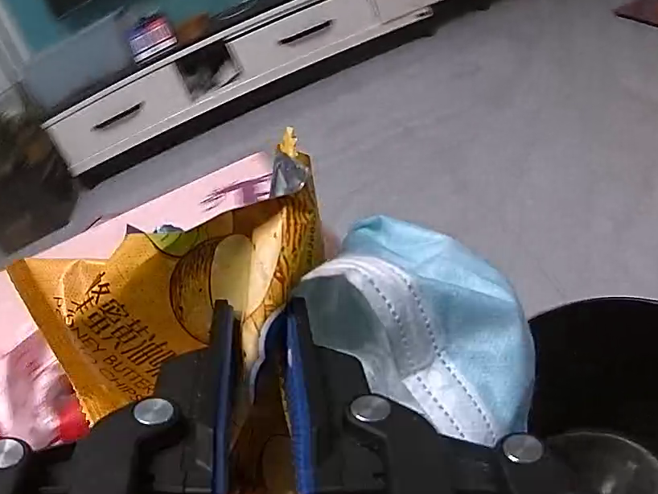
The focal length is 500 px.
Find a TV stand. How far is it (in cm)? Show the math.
Location: (285, 39)
Edge pixels: (254, 15), (283, 77)
Span in the image = √((283 - 254)² + (77 - 15)²) = 68 px
Physical span ≈ 28.1 cm
Distance from the camera = focal length · physical span / span in the image = 500 · 28.1 / 68 = 206.6 cm
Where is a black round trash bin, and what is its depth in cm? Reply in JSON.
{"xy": [639, 369], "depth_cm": 26.3}
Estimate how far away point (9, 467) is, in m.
0.061
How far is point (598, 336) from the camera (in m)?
0.274
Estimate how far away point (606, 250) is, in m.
0.769
